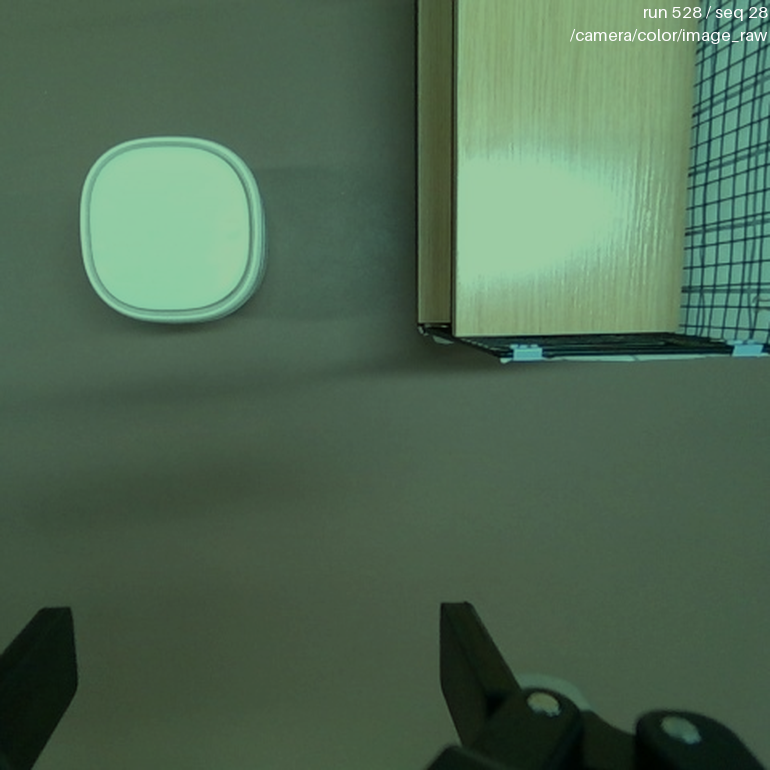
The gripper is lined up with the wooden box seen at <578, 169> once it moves 7.6 inches to the right and 6.5 inches up.
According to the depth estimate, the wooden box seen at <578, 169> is 16.1 inches from the camera.
